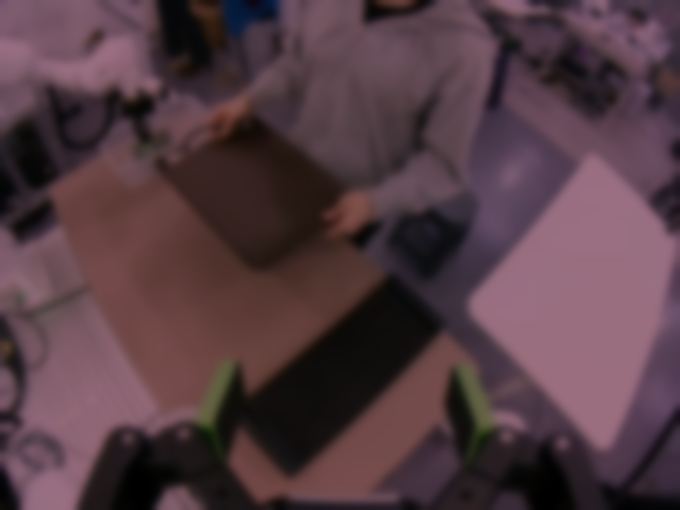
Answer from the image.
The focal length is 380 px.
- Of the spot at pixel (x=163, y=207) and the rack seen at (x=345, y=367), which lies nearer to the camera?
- The rack seen at (x=345, y=367).
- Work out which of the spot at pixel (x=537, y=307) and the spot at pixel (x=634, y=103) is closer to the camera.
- The spot at pixel (x=537, y=307).
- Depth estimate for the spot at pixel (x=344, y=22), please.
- 684 millimetres.
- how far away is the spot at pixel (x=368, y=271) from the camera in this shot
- 925 millimetres.
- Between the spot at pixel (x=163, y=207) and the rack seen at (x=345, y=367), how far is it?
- 627 millimetres.
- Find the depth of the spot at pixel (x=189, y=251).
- 889 millimetres.
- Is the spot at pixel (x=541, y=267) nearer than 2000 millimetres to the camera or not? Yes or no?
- Yes.
